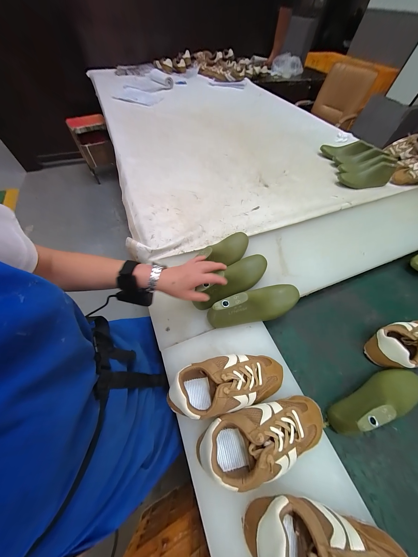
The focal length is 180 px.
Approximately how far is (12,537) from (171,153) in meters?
1.097

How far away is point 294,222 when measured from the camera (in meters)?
0.627

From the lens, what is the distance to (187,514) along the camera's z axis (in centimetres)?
57.9

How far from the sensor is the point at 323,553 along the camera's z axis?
21.8cm

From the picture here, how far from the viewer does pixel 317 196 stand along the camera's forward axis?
0.733 m

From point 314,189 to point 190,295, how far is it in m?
0.765

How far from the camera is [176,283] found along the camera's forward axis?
0.342m

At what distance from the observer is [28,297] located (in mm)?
159

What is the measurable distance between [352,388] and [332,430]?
104mm

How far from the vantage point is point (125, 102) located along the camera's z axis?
3.623ft

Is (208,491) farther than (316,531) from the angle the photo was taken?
Yes

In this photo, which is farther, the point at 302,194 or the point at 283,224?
the point at 302,194

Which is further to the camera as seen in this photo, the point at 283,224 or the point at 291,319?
the point at 283,224

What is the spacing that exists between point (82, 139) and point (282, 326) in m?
2.231

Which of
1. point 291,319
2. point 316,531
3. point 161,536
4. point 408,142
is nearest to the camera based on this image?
point 316,531

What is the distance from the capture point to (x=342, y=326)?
1.598ft

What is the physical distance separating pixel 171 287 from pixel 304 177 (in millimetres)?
861

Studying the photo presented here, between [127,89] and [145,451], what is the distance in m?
1.856

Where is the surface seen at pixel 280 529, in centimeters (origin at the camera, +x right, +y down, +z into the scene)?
(9.0, 31.7, 22.6)

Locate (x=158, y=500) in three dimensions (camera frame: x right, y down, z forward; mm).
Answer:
(-220, 960, 772)

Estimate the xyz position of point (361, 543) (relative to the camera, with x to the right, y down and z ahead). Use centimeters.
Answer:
(20.2, 35.1, 23.7)

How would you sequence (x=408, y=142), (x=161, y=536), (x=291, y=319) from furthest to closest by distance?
1. (x=408, y=142)
2. (x=161, y=536)
3. (x=291, y=319)

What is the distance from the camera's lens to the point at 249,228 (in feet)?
1.992
